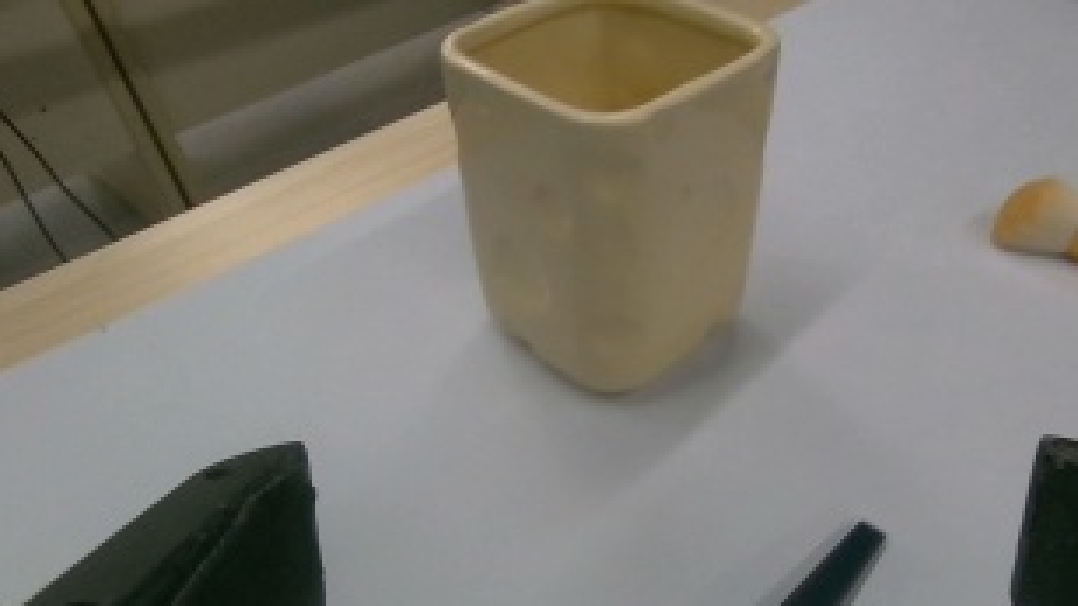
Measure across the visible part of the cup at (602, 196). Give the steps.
Physical span ≈ 9.5 cm
Edge pixels: (467, 196), (757, 196)
Span in the image = 757 − 467 = 290 px
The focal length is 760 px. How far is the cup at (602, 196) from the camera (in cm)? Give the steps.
Depth = focal length × physical span ÷ span in the image = 760 × 9.5 ÷ 290 = 24.9 cm
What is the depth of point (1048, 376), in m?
0.276
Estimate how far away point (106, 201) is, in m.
1.268
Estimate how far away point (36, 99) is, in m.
1.113
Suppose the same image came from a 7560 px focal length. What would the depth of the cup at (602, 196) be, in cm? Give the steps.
Depth = focal length × physical span ÷ span in the image = 7560 × 9.5 ÷ 290 = 247.7 cm
